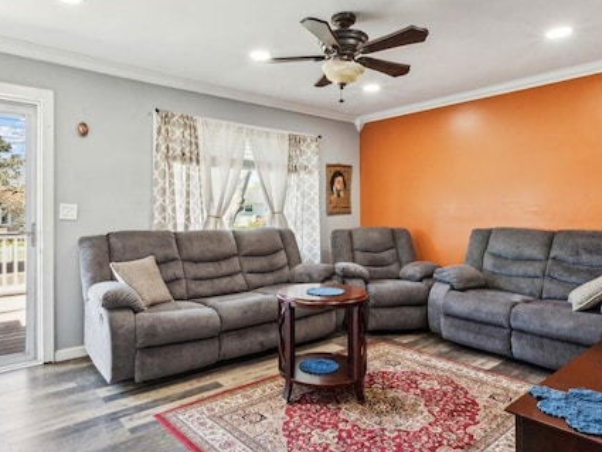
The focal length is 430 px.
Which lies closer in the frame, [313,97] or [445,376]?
[445,376]

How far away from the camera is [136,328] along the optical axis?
289 centimetres

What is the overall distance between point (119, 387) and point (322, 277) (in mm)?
2068

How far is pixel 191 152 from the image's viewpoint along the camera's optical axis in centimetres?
421

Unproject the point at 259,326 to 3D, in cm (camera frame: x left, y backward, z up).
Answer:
(34, -354, -81)

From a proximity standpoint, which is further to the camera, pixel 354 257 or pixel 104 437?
pixel 354 257

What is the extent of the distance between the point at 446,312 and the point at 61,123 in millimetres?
3672

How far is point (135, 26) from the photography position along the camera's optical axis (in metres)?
2.88

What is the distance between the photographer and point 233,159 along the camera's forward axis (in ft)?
14.8

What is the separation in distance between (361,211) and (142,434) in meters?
4.16

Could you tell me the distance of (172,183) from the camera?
4.11 meters

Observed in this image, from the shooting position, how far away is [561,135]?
13.2 ft

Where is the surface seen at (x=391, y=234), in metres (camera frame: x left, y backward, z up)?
(-1.06, -5.11, -0.09)

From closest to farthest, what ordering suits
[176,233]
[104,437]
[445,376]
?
[104,437] → [445,376] → [176,233]

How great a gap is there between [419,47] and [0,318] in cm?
457

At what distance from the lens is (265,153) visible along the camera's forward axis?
486 cm

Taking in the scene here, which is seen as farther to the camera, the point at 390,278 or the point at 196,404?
the point at 390,278

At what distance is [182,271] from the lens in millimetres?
3782

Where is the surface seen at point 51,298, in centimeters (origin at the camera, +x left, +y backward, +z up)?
(199, -340, -57)

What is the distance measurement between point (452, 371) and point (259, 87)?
3.12 m

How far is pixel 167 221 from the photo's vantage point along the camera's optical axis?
407 cm

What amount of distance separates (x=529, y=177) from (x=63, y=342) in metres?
4.46

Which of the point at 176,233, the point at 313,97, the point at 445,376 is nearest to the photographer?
the point at 445,376
